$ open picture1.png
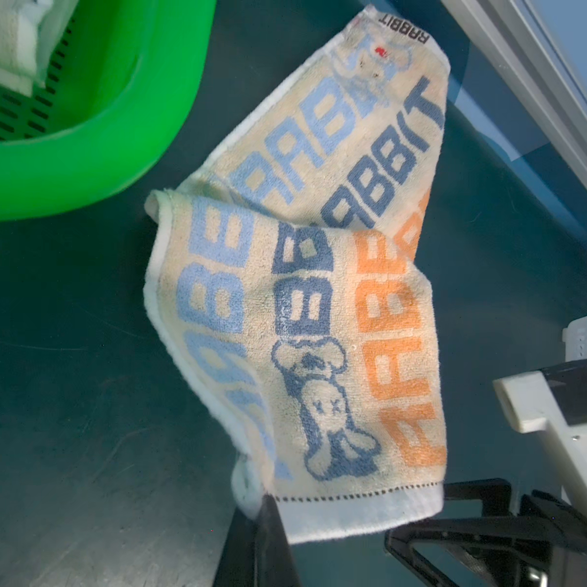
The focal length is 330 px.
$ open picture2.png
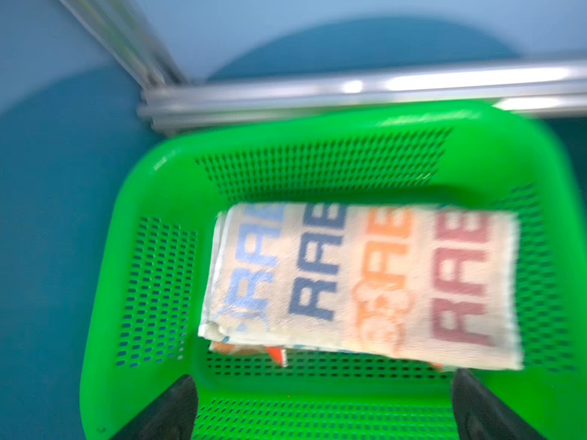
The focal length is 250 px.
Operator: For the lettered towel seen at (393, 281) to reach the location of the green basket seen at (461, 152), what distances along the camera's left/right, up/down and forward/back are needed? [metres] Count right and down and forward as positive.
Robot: 0.063, -0.110, 0.002
